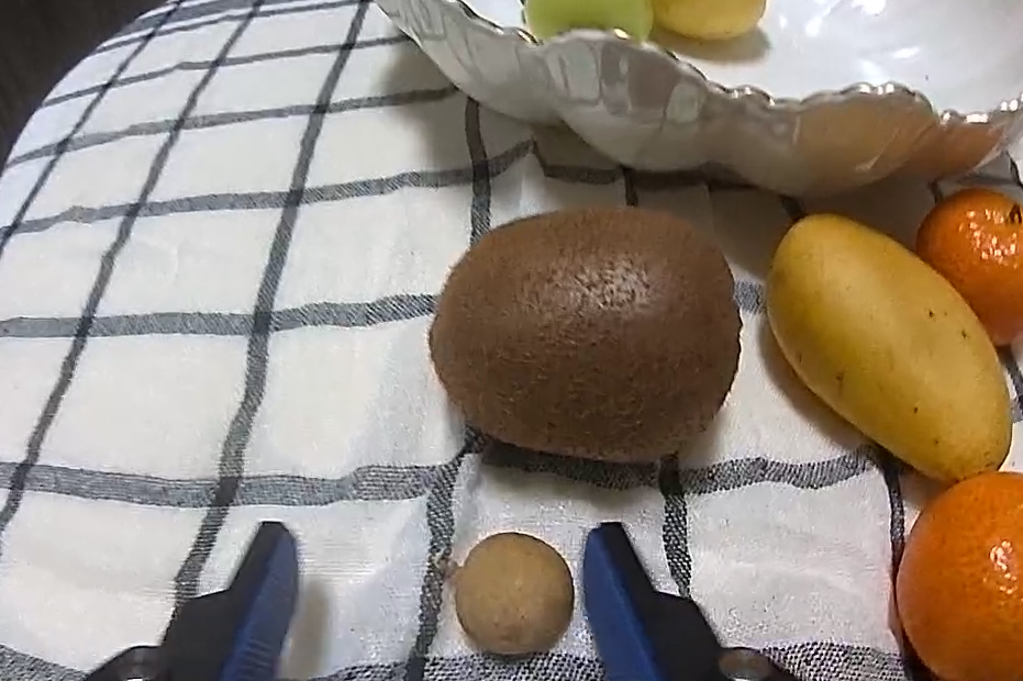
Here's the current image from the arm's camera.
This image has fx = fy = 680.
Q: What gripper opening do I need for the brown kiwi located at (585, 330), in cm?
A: About 5.9 cm.
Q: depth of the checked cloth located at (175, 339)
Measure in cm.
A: About 18.2 cm.
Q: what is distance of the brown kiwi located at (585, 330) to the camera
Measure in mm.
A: About 117 mm.
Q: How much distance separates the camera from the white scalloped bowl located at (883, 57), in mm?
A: About 234 mm.
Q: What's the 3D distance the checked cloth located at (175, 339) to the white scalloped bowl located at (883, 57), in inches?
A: About 12.2 in.
